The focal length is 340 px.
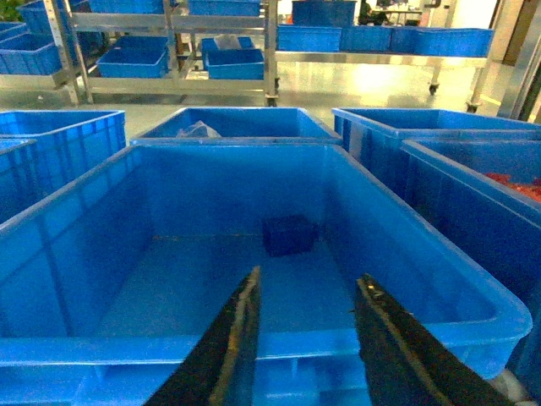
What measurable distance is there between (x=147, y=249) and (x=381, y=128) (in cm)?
45.3

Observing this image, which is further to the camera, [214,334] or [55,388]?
[55,388]

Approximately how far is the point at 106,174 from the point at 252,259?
0.741 feet

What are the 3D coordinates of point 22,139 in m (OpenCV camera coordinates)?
(-0.420, -0.120, 0.559)

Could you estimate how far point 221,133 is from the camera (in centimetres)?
97.2

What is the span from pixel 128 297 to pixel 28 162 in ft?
0.960

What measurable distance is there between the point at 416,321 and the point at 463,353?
110 millimetres

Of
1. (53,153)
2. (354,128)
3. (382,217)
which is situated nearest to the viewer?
(382,217)

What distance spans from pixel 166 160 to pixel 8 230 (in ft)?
0.983

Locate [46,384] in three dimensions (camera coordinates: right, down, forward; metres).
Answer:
(-0.102, 0.076, 0.150)

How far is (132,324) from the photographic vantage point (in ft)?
1.259

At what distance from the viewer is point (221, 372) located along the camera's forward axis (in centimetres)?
6.5

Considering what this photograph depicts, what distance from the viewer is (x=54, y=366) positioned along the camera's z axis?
0.145 meters

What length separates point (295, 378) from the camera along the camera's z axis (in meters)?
0.155

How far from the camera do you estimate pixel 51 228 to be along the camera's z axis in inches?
11.37

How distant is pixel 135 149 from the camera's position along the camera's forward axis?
1.645 ft

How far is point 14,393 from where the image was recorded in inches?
5.97

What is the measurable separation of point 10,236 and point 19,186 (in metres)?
0.332

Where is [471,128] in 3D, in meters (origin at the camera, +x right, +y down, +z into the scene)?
(0.488, -0.212, 0.859)

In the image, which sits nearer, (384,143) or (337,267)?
(337,267)

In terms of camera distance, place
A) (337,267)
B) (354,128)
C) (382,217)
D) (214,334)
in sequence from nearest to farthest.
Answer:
(214,334), (382,217), (337,267), (354,128)

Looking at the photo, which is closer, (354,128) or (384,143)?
(384,143)

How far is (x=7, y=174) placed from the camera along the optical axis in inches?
18.88
